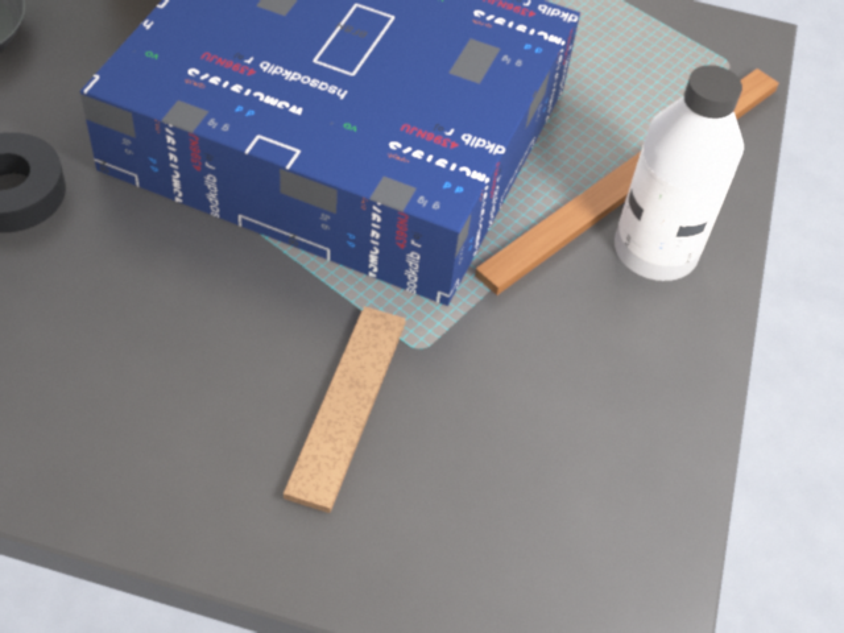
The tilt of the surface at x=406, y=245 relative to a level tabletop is 90 deg.
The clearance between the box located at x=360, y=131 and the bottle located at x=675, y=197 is 8 cm.
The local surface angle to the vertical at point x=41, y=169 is 90 deg.
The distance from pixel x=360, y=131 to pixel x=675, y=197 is 19 cm.
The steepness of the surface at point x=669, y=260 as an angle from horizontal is 90 deg.
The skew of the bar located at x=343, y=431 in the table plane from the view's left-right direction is 73 deg.
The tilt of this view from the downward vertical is 37 deg.
